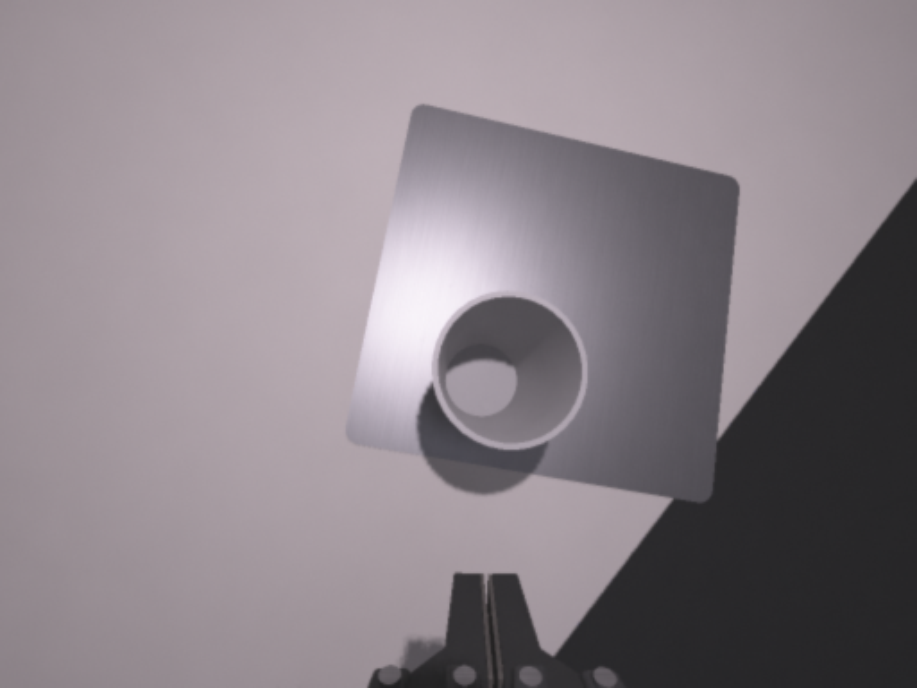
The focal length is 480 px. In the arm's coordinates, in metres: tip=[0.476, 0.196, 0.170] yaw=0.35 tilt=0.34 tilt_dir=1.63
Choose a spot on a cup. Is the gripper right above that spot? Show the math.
Cup: at (509, 369)
Going straight down, the gripper lands at: (437, 485)
Error right in the picture ≈ 0.048 m
Error up in the picture ≈ 0.078 m
Picture right, in the arm's axes = (cos(yaw), sin(yaw)) = (cos(0.35), sin(0.35)) = (0.939, 0.343)
Picture up, in the arm's axes = (-sin(yaw), cos(yaw)) = (-0.343, 0.939)
Move = error right · picture right + error up · picture up = 0.048 · (0.939, 0.343) + 0.078 · (-0.343, 0.939) = (0.018, 0.090) m
Goal = tip + move = (0.476, 0.196) + (0.018, 0.090) = (0.494, 0.286) m
Length of the move = √(0.018² + 0.090²) = 0.092 m
Lined up (within 0.02 m)? 0.092 ≥ 0.02, so no
